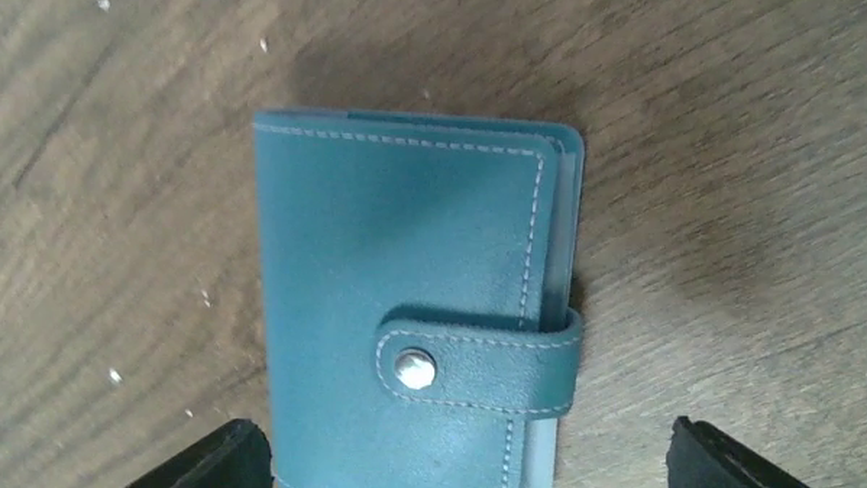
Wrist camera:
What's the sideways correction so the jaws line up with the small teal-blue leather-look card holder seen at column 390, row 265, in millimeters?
left 18 mm

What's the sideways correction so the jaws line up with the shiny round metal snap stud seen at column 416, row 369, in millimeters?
left 12 mm

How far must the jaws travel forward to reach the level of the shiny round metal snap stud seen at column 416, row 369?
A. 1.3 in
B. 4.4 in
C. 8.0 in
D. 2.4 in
A

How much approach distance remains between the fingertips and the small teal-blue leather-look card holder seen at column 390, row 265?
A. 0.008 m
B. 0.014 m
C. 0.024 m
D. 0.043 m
D

